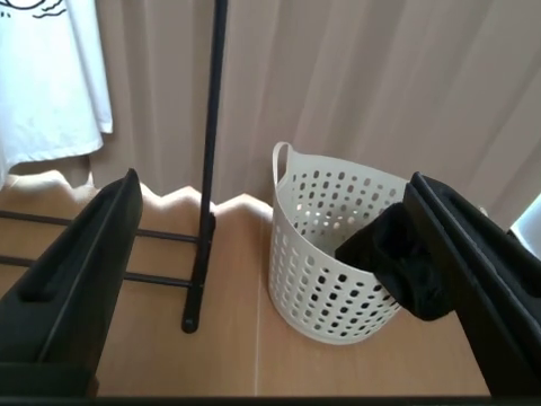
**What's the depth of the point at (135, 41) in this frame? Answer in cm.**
about 86.0 centimetres

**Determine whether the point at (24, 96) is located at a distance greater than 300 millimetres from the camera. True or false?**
true

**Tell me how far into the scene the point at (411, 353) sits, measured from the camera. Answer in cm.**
about 95.1 centimetres

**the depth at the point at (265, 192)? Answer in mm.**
about 1232 millimetres

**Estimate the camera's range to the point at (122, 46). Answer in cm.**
about 87.0 centimetres

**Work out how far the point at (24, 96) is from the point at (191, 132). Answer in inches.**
about 18.0 inches

